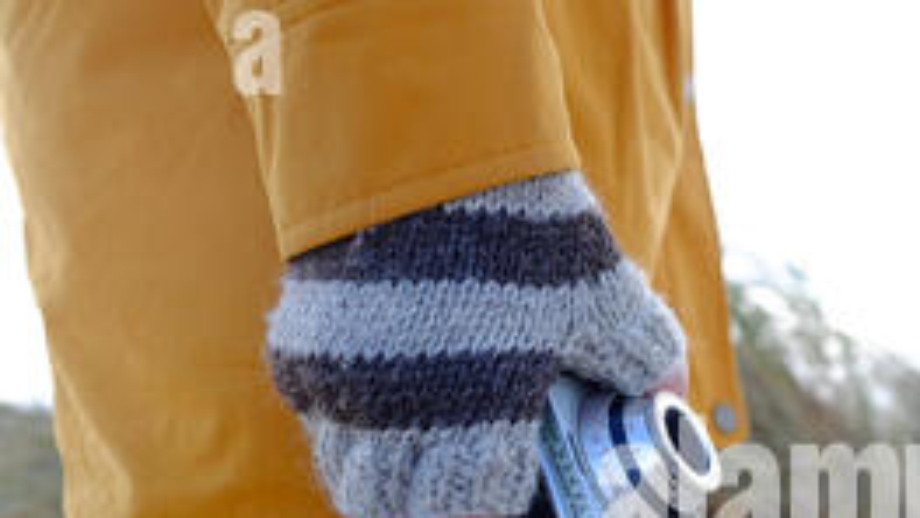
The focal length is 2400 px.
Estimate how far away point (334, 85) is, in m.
0.716
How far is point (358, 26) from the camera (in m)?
0.715
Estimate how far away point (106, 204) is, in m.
0.787
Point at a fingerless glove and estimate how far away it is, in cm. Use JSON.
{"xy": [460, 348], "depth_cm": 71.5}
